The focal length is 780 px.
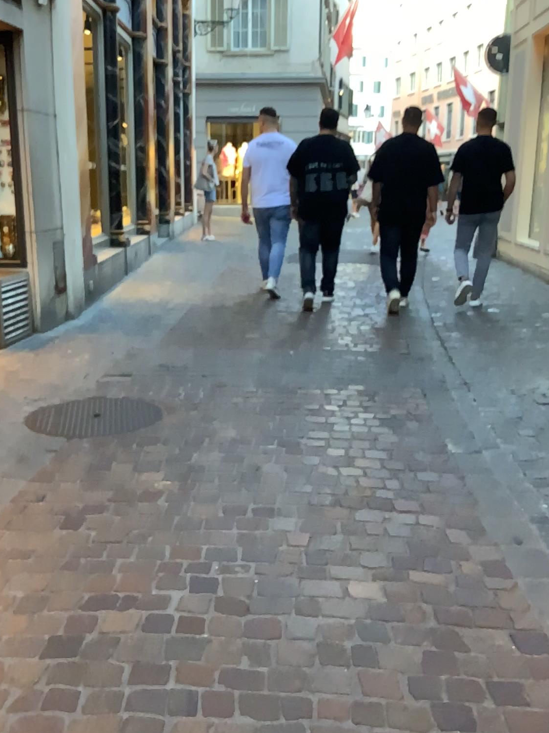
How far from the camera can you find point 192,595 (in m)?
2.32

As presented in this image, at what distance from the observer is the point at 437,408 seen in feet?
13.9

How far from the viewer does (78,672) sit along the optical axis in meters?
1.95

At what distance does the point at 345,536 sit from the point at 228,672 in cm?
85

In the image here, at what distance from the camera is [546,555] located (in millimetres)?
2663

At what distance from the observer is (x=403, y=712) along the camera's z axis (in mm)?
1856

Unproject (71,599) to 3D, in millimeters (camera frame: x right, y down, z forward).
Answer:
(-600, 687, 2293)

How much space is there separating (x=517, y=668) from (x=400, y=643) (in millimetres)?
301

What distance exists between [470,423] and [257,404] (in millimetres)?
1102

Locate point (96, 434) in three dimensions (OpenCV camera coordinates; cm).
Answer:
(-85, 33, 373)

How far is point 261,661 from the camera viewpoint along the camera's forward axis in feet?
6.62

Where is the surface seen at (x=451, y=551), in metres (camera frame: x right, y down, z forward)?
(0.60, 0.62, 2.67)

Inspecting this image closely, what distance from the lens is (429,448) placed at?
360 centimetres

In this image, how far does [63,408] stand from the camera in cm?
414

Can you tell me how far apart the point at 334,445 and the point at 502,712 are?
179 centimetres

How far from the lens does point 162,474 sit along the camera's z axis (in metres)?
3.22
